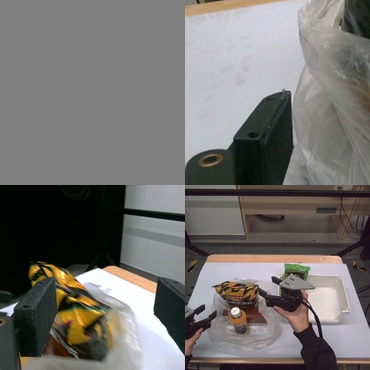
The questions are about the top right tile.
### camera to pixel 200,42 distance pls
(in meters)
about 0.37 m

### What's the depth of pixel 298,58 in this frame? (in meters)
about 0.32 m

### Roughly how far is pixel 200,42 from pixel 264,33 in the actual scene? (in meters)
about 0.08 m

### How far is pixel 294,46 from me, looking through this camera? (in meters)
about 0.34 m

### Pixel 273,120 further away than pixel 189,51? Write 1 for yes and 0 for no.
0

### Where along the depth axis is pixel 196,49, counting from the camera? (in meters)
about 0.36 m

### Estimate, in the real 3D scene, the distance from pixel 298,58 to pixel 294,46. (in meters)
about 0.03 m

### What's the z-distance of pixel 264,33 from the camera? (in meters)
about 0.37 m

